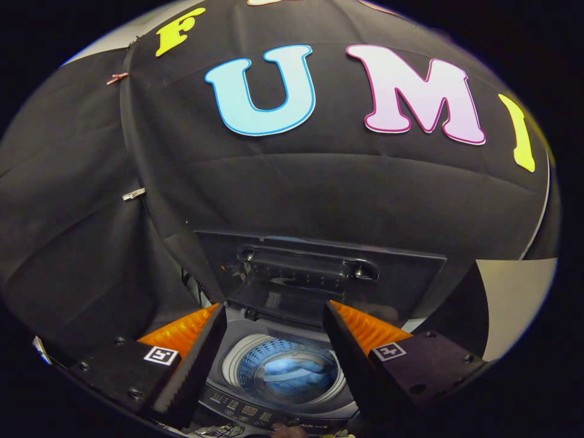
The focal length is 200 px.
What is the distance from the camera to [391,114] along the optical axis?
0.369 meters

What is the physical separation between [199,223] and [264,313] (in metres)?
0.546

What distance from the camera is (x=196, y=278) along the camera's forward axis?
948 mm

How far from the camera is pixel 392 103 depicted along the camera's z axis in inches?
13.83

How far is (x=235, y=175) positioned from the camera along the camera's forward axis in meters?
0.581

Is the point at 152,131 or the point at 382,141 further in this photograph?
the point at 152,131

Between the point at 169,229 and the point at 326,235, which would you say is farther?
the point at 169,229

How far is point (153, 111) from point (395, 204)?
891 mm

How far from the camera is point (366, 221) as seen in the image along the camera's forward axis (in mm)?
542

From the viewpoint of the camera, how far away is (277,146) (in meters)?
0.500

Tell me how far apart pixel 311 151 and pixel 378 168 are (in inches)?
6.93

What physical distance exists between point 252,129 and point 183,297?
41.53 inches

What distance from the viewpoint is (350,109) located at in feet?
1.299

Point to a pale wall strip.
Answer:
(513, 298)

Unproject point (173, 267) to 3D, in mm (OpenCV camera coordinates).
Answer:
(-613, 289, 873)

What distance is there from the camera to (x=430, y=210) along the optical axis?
45.7 centimetres

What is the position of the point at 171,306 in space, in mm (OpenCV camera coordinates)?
(-696, 583, 901)

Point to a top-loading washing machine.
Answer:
[246,411]

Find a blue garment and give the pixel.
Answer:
(289, 372)

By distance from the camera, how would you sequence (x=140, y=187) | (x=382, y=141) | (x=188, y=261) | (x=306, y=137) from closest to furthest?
(x=382, y=141) → (x=306, y=137) → (x=140, y=187) → (x=188, y=261)
